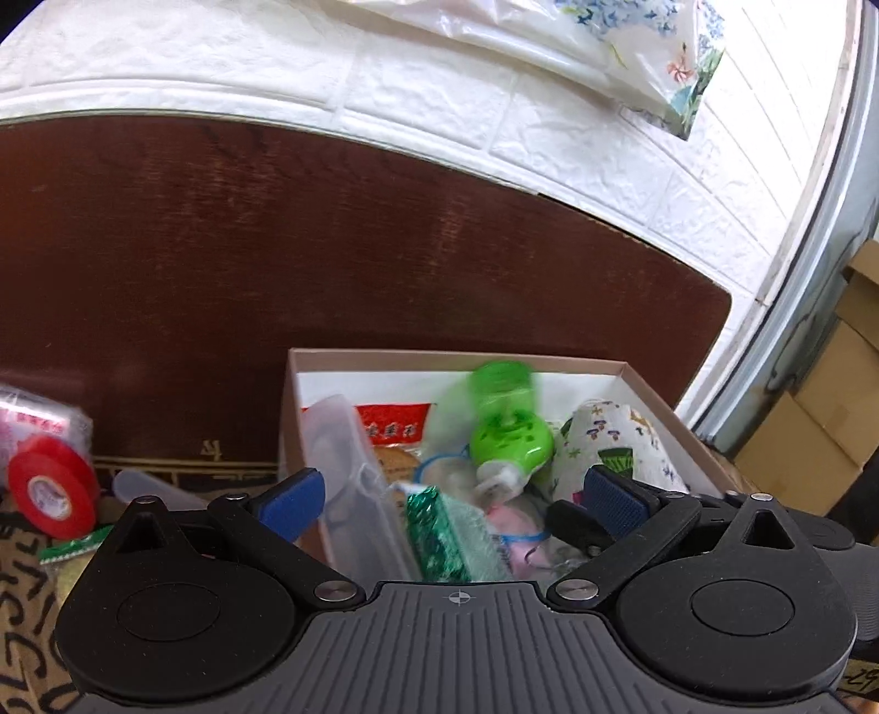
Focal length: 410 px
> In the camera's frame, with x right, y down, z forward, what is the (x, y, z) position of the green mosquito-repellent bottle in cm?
3.7, 4.6, 26.9
